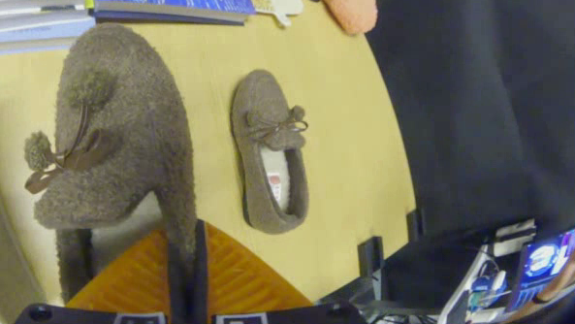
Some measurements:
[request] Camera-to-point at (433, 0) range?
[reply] approximately 0.902m
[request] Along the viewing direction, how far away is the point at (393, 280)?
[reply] approximately 1.521m
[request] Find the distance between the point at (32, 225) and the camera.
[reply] approximately 0.248m
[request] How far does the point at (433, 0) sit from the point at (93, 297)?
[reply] approximately 1.215m
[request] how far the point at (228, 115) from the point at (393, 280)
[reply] approximately 1.516m
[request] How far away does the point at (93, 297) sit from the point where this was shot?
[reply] approximately 0.079m
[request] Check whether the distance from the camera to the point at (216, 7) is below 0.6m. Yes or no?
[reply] yes
